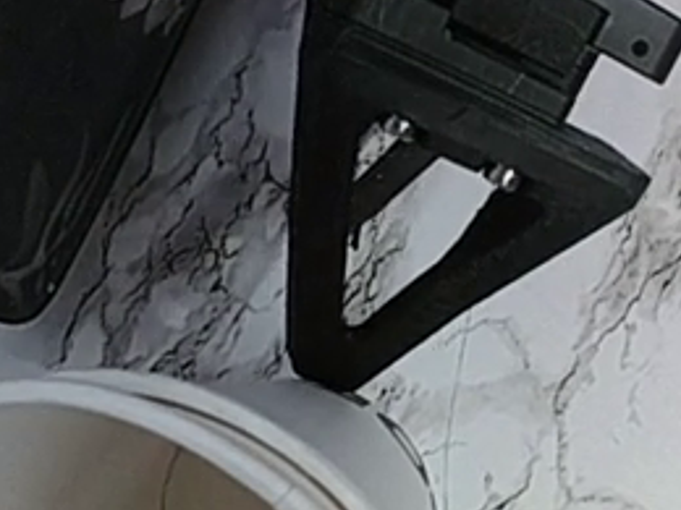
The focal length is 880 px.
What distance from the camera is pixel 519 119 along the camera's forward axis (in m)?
0.15

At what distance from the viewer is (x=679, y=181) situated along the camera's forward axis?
0.29 metres

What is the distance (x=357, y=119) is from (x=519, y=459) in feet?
0.55

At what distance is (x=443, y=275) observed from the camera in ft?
0.57

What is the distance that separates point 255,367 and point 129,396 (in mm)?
201

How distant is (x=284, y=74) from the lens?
310mm

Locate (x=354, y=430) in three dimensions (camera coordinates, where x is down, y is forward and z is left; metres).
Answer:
(0.033, 0.164, -0.003)

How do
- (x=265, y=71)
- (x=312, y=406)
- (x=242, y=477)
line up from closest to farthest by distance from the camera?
(x=242, y=477) < (x=312, y=406) < (x=265, y=71)

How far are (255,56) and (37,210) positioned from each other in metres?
0.09

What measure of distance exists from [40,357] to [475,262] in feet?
0.63

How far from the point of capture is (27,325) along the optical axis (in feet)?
1.00

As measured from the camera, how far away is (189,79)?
313mm

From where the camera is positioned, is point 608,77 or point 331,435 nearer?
point 331,435

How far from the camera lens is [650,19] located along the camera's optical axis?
0.15m

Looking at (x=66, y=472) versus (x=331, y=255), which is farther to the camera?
(x=331, y=255)

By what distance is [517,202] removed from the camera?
6.55 inches

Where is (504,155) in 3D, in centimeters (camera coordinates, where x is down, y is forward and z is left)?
(-1.8, 15.3, -2.9)

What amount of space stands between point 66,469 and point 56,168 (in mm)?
179

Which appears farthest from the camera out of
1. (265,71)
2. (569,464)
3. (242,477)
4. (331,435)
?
(265,71)

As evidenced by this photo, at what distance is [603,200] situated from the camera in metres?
0.15

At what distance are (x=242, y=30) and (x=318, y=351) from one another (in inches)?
6.65

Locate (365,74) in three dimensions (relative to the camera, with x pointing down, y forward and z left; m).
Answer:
(-0.030, 0.146, -0.004)

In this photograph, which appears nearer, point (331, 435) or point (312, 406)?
point (331, 435)
